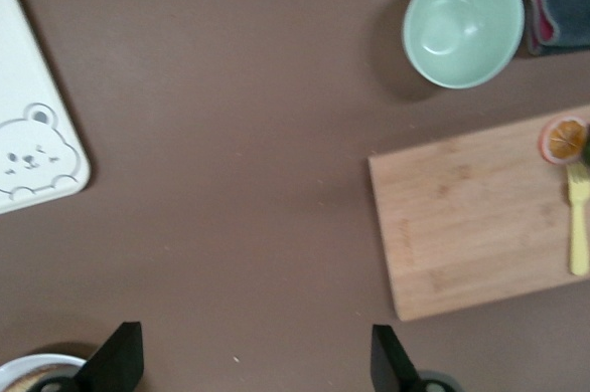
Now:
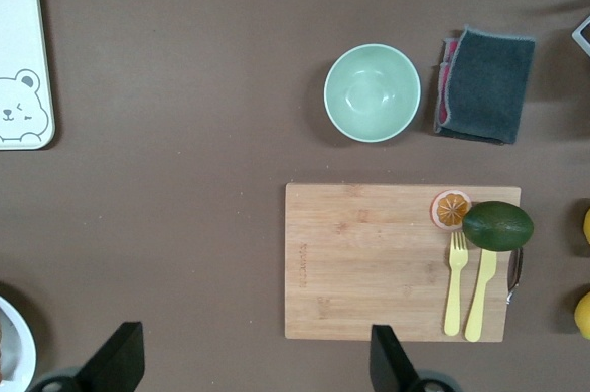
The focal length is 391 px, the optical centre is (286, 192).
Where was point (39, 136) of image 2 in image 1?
[73, 177]
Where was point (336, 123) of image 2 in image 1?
[425, 72]
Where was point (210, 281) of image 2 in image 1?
[306, 284]
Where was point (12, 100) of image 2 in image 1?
[29, 143]
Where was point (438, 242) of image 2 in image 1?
[553, 180]
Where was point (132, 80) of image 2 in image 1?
[162, 84]
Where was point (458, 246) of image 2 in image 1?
[578, 179]
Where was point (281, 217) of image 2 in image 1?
[370, 196]
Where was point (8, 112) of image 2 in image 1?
[29, 158]
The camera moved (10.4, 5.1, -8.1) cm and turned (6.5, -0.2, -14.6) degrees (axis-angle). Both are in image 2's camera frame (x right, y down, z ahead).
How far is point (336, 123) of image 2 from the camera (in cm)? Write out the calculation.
In image 1: (425, 72)
Lens distortion: small
Without the rotation = (425, 72) rotated by (-6.5, 0.2, 14.6) degrees = (443, 156)
Shift in x = 443 - 336 = 107 px
Pixels from centre = 443 - 286 = 157 px
Depth = (focal length * move right - pixels from centre * move ahead) / shift = (391 * 10.4 - 157 * (-8.1)) / 107 = (4066.4 - (-1271.7)) / 107 = 5338.1 / 107 = 49.9 cm
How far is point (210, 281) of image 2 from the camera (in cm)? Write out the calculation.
In image 1: (306, 284)
Lens distortion: small
Without the rotation = (306, 284) rotated by (-6.5, 0.2, 14.6) degrees = (278, 334)
Shift in x = 278 - 210 = 68 px
Pixels from centre = 278 - 286 = -8 px
Depth = (focal length * move right - pixels from centre * move ahead) / shift = (391 * 10.4 - (-8) * (-8.1)) / 68 = (4066.4 - 64.8) / 68 = 4001.6 / 68 = 58.8 cm
